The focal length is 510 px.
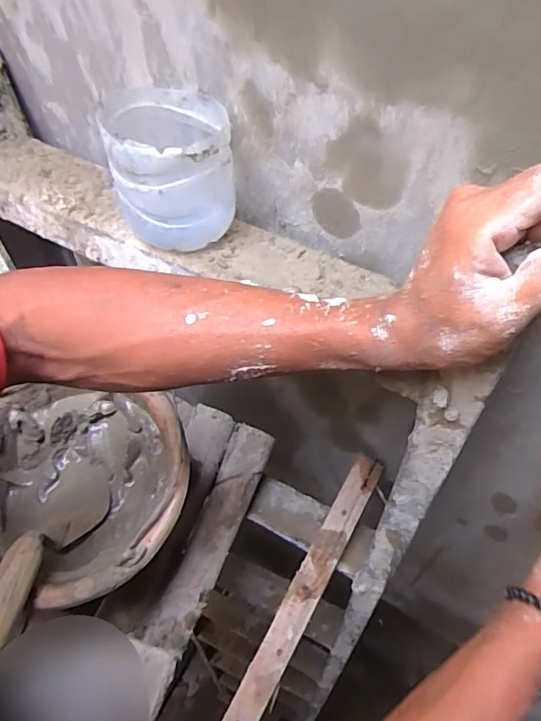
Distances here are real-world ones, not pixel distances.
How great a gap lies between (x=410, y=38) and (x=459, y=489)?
1.689 feet

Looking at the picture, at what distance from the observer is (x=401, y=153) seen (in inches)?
13.48

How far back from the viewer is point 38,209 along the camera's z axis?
471 millimetres

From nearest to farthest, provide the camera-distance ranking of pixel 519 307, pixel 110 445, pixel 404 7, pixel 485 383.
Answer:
1. pixel 519 307
2. pixel 404 7
3. pixel 485 383
4. pixel 110 445

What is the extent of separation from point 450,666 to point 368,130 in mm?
356

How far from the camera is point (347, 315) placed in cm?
29.0

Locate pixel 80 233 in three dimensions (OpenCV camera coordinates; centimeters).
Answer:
(-15.5, -10.0, 45.4)

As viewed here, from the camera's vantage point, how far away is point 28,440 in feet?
1.96

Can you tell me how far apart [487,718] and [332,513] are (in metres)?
0.38

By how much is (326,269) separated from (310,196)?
0.06 m

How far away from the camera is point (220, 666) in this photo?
6.716 ft

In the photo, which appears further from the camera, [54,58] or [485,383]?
[54,58]

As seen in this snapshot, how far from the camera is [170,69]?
0.41 m

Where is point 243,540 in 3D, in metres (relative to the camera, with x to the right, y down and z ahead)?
(-0.058, 0.396, 1.067)

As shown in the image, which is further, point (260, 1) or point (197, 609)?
point (197, 609)

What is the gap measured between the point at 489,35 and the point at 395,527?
39.6cm

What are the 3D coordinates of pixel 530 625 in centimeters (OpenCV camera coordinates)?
(16.9, 17.2, 29.8)

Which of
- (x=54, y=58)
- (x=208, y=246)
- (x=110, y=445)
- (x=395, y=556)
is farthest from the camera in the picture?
(x=110, y=445)

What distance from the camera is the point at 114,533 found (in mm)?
543

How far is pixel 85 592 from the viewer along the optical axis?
465mm

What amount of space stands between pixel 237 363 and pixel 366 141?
6.65 inches

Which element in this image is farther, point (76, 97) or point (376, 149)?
point (76, 97)

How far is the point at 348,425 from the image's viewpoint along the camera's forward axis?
67.2 cm
